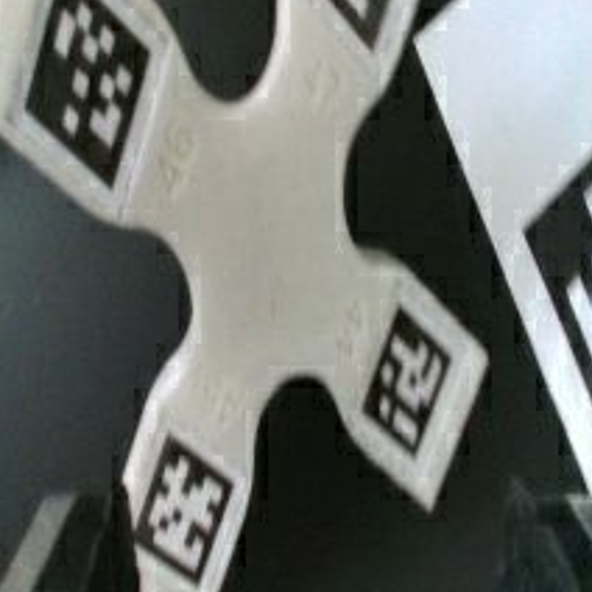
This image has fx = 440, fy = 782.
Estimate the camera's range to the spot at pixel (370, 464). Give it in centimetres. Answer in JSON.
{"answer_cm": 14.0}
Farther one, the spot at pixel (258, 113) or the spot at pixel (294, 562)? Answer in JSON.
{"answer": "spot at pixel (294, 562)"}
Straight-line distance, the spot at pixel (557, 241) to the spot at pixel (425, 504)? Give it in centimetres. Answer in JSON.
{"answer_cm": 7.4}
